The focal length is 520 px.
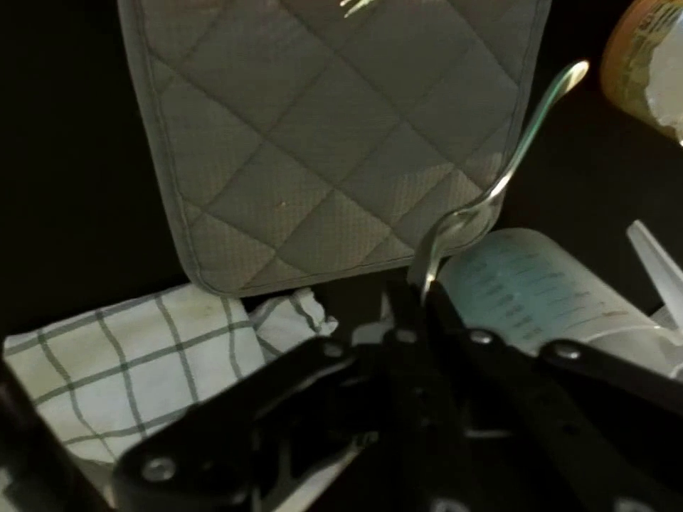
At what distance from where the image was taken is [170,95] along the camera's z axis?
235 millimetres

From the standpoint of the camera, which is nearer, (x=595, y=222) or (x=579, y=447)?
(x=579, y=447)

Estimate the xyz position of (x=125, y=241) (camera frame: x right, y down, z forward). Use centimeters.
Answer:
(-12.4, -0.8, 29.3)

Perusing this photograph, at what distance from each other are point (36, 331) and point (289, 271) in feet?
0.516

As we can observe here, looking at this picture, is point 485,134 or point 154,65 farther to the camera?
point 485,134

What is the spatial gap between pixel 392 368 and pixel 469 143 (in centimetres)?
22.5

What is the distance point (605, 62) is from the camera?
31.1cm

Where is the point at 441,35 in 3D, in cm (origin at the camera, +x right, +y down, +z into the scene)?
(4.9, -11.0, 26.2)

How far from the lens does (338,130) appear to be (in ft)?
0.899

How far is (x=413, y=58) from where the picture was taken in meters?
0.264

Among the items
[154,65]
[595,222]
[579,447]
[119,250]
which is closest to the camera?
[579,447]

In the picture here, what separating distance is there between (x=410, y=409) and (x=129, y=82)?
217mm

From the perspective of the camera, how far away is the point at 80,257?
0.291 metres

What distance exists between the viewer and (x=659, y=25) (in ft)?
0.901

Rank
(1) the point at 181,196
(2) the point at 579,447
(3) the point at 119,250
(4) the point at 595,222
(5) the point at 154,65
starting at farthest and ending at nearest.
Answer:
(4) the point at 595,222
(3) the point at 119,250
(1) the point at 181,196
(5) the point at 154,65
(2) the point at 579,447

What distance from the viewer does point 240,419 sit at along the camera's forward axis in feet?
0.311

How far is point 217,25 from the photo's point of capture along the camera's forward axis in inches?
8.77

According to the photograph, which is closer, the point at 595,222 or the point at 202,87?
the point at 202,87

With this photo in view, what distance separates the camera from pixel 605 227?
1.362 ft

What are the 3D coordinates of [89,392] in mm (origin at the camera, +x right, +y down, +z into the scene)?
(-158, 86, 320)

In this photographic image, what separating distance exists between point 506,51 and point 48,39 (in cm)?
22.3

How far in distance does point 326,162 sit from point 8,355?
0.222 metres

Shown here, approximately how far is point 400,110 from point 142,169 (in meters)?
0.140
